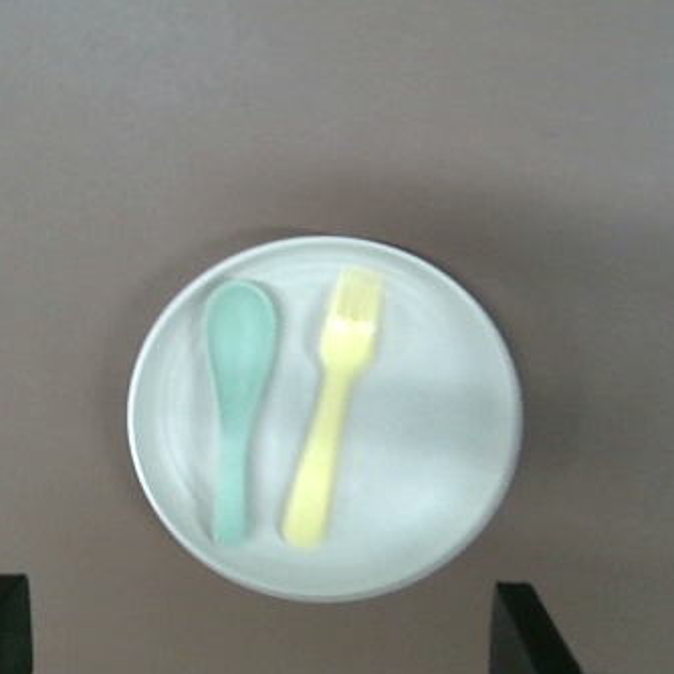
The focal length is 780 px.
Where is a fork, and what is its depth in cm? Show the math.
Location: (348, 342)
Opposite edges: (305, 547), (362, 270)
Size in the image = sqrt((362 - 305)**2 + (547 - 270)**2) = 283 px
Actual size ~ 15.9 cm
Distance = focal length * actual size / size in the image = 780 * 15.9 / 283 = 43.8 cm
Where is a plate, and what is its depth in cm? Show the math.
Location: (432, 422)
Opposite edges: (128, 418), (521, 418)
Size in the image = 521 - 128 = 393 px
Actual size ~ 20.6 cm
Distance = focal length * actual size / size in the image = 780 * 20.6 / 393 = 40.9 cm
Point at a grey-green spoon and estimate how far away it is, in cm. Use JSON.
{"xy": [239, 311], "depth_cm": 39.9}
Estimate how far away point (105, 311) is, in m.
0.41
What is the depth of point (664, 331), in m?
0.41
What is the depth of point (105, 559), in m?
0.45
